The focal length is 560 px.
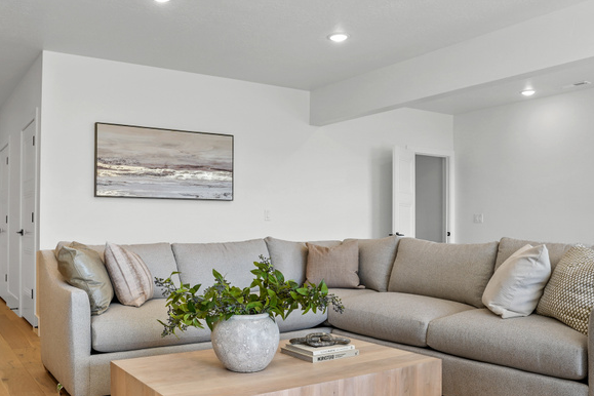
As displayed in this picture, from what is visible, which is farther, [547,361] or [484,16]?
[484,16]

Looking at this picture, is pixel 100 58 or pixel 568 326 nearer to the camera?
pixel 568 326

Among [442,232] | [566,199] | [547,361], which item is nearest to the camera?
[547,361]

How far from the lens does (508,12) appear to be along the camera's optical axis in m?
4.05

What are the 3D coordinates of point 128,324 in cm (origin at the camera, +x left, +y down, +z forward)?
(95, 72, 305)

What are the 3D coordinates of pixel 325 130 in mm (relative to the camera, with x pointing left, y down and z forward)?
(-297, -741, 6343)

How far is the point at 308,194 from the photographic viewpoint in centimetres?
616

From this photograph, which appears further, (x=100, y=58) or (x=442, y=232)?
(x=442, y=232)

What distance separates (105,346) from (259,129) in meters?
3.27

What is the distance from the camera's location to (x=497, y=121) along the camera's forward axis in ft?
24.1

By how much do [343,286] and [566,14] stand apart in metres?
2.41

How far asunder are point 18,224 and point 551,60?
489 cm

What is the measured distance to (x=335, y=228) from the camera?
641 cm

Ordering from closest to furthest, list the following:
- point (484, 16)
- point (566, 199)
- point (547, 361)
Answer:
point (547, 361)
point (484, 16)
point (566, 199)

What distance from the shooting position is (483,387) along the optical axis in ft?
9.78

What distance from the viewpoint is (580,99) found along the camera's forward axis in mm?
6565

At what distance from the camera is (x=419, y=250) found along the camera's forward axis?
4269mm

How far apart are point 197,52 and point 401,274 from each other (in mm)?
2432

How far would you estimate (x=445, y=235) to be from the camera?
7702 millimetres

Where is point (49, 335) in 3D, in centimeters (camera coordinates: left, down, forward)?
(150, 84, 322)

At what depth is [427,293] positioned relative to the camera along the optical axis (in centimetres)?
402

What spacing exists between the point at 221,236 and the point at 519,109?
13.1 ft

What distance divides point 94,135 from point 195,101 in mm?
1071
